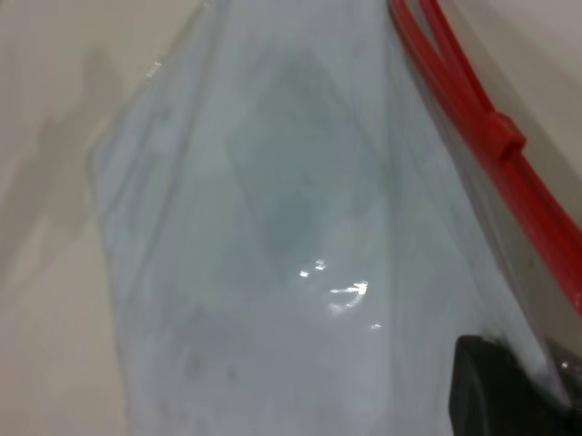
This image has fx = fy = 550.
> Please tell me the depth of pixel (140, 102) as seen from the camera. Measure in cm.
34.1 cm.
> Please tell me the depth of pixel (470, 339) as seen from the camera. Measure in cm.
12.0 cm.
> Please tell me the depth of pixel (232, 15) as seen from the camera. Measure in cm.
29.4 cm.
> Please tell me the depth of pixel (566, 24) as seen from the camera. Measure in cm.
16.6 cm.
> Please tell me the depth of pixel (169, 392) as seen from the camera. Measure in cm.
24.9 cm.
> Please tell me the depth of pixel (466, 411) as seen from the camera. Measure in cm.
10.1 cm.
